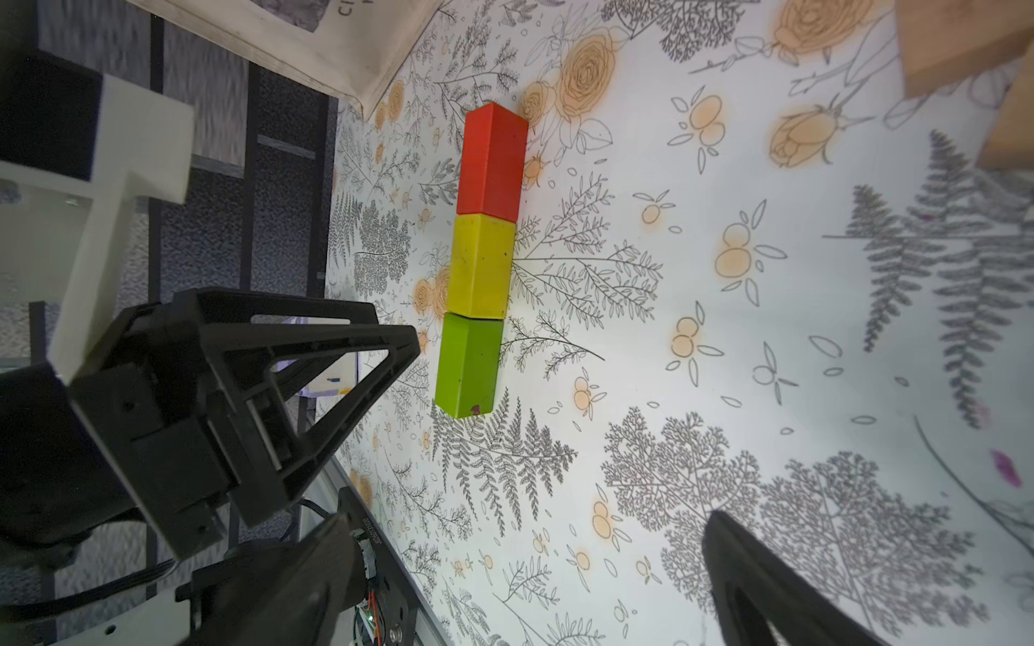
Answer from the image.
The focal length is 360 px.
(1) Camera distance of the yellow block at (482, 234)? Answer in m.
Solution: 0.221 meters
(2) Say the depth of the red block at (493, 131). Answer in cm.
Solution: 21.4 centimeters
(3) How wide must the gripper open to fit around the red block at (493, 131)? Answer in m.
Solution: 0.039 meters
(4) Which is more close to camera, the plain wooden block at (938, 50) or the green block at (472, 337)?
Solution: the plain wooden block
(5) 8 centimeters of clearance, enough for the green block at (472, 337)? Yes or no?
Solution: yes
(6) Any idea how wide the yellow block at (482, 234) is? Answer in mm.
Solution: 39 millimeters
